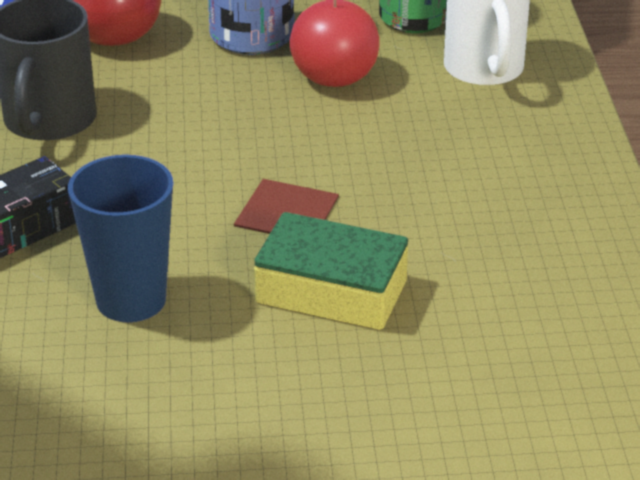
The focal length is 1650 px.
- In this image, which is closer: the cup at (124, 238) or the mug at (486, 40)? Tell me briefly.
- The cup is nearer.
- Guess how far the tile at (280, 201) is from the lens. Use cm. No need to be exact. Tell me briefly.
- 121 centimeters, roughly.
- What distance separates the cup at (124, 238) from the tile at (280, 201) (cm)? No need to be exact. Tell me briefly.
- 19 centimeters
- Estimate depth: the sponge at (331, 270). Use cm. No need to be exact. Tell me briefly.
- It's roughly 109 centimeters from the lens.
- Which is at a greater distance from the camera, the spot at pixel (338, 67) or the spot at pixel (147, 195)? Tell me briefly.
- The spot at pixel (338, 67), I'd say.
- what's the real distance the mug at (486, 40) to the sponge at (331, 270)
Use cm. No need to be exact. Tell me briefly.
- I'd say 32 centimeters.
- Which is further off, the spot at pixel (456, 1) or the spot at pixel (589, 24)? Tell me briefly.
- The spot at pixel (589, 24).
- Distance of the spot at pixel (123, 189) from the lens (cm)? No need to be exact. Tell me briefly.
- Roughly 110 centimeters.
